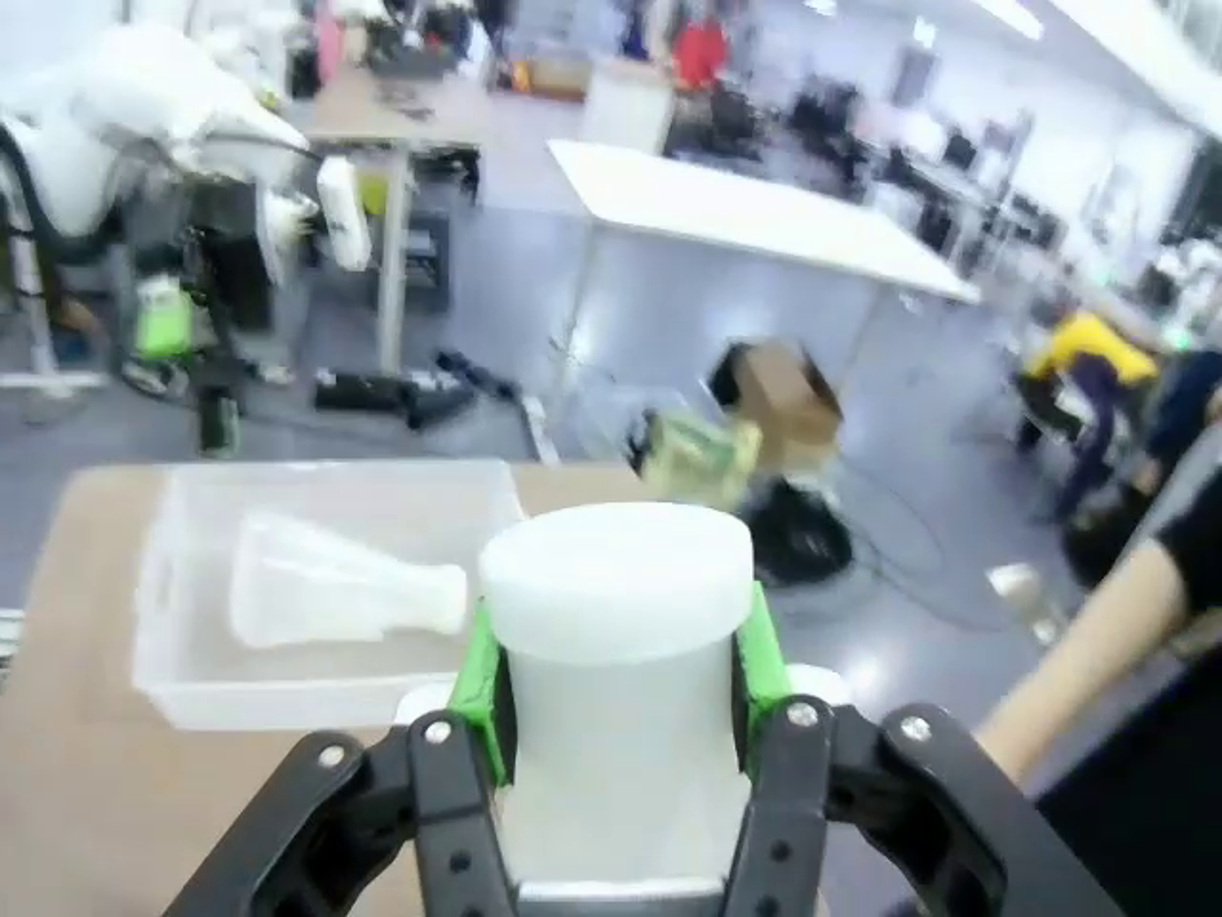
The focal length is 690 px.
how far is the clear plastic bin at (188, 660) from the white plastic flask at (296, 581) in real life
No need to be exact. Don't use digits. One hundred twenty-nine millimetres.
